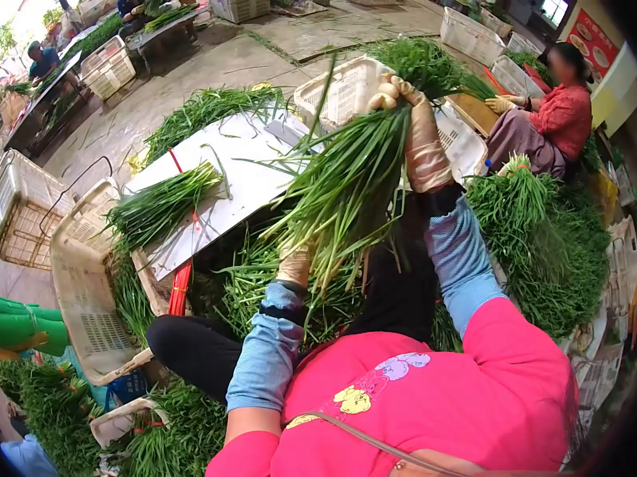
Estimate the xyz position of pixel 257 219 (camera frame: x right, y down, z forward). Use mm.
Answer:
(-175, -54, 688)

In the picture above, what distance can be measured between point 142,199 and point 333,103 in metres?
0.863

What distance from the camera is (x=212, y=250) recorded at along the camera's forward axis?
0.673 meters

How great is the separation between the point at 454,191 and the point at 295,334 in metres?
0.357

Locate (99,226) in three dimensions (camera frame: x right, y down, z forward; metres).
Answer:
(-1.022, -0.041, 0.804)

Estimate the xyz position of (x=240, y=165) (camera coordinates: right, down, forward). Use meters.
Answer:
(-0.242, -0.226, 0.711)

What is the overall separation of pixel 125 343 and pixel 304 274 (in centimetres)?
94.8

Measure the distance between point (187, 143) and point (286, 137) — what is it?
0.361 m

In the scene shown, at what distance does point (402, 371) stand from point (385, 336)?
6.65 inches

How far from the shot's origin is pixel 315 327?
0.616 metres

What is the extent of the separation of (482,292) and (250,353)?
369mm

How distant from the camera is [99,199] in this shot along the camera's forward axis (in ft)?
2.275

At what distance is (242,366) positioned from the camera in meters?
0.349

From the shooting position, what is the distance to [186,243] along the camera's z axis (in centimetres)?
62.5

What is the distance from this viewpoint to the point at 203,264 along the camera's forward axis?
69.1 centimetres

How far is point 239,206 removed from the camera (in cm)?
67.5

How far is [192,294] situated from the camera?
0.867 m

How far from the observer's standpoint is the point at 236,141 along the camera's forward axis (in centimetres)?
74.4
